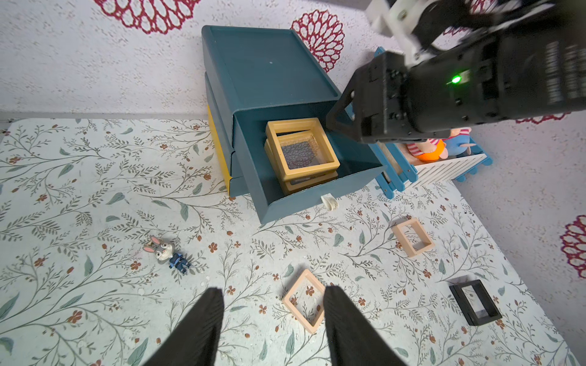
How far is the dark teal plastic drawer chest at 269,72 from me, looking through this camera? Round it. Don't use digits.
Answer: thirty-three centimetres
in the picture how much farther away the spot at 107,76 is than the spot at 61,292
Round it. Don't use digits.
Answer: fourteen centimetres
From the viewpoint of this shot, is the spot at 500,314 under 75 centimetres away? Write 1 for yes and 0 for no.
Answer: 1
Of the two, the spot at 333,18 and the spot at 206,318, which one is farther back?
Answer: the spot at 333,18
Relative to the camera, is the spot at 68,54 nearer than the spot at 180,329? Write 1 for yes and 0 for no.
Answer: 0
